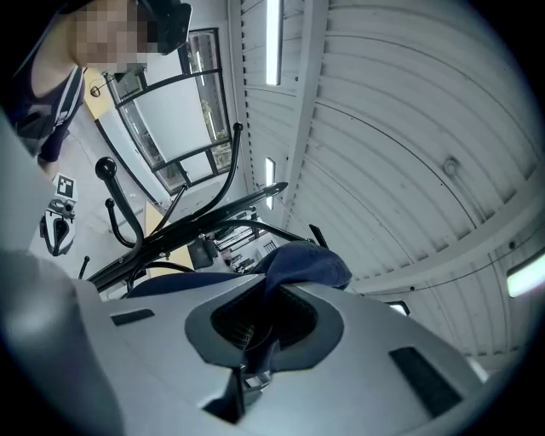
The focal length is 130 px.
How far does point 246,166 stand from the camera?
3.544 m

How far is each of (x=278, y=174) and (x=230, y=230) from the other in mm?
3092

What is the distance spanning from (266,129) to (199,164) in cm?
205.7

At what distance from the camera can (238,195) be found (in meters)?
4.400

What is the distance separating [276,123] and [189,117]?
194.1 cm

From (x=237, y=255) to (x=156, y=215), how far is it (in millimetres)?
4410

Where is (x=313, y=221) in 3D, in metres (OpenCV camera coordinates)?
(0.768, 0.135, 2.212)

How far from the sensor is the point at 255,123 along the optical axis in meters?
2.322

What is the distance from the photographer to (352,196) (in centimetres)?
131.7

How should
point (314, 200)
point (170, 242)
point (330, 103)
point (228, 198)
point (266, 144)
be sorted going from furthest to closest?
1. point (228, 198)
2. point (266, 144)
3. point (314, 200)
4. point (330, 103)
5. point (170, 242)

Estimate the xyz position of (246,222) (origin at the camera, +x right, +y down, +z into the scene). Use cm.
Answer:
(-4.7, 1.7, 25.1)

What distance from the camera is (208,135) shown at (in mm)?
2648

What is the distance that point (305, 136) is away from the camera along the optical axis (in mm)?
1409

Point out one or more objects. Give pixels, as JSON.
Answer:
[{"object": "cap", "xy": [303, 261]}]

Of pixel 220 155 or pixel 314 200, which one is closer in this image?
pixel 314 200

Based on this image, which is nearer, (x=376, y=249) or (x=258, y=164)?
(x=376, y=249)

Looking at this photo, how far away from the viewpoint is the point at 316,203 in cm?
193.3

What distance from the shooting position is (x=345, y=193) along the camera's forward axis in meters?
1.386
